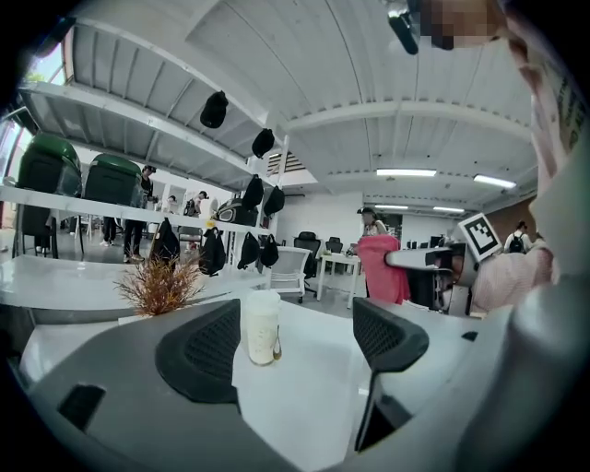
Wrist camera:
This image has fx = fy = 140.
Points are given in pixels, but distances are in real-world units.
est. distance point x=203, y=167 to point x=290, y=348: 121.4 centimetres.
the cup near x=263, y=327 z-depth: 25.9 centimetres.
lens-to-point x=309, y=205 distance: 478.2 centimetres.
depth reading for point x=290, y=348: 35.3 centimetres.
point x=319, y=346 vs point x=417, y=223 nearer: Point x=319, y=346.
farther from lens, point x=297, y=335 or point x=299, y=106: Point x=299, y=106.
point x=203, y=167 z-depth: 87.5 centimetres.
